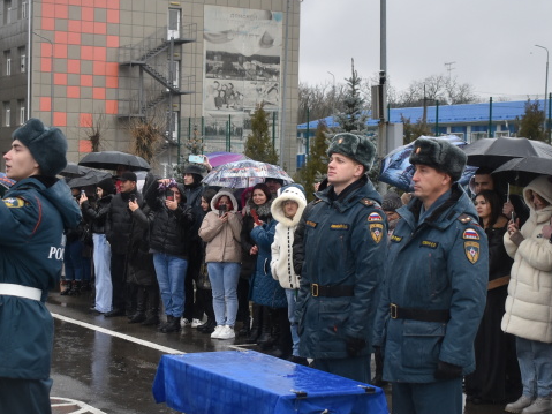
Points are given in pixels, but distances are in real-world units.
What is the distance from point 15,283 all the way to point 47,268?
19 cm

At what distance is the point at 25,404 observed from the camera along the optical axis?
5.40 meters

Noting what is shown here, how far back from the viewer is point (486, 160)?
33.6 ft

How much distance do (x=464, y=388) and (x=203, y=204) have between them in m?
5.18

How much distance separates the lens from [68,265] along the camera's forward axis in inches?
732

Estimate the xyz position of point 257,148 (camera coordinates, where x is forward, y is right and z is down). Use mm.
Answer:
(38104, -675, -2143)

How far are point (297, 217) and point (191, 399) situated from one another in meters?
4.98

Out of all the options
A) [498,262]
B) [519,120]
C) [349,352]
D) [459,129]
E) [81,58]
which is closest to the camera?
[349,352]

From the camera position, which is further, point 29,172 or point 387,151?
point 387,151

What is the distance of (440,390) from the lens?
19.6ft

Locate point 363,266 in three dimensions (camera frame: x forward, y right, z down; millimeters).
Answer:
(6920, 580, 397)

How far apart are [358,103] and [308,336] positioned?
1123 cm

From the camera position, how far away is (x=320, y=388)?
5740mm

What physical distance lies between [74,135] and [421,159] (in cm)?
5494

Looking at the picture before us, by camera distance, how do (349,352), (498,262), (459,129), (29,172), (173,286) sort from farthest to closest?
(459,129) > (173,286) > (498,262) > (349,352) > (29,172)

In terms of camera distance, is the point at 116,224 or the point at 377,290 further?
the point at 116,224

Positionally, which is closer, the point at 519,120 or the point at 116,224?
the point at 116,224

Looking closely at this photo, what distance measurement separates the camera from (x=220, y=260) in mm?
13414

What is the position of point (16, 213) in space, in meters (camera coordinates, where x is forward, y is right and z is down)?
(5.32, -1.33, 0.04)

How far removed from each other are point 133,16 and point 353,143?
2177 inches

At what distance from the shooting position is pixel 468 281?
5954 millimetres

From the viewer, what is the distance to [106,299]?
15.9 m

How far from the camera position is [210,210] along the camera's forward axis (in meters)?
14.0
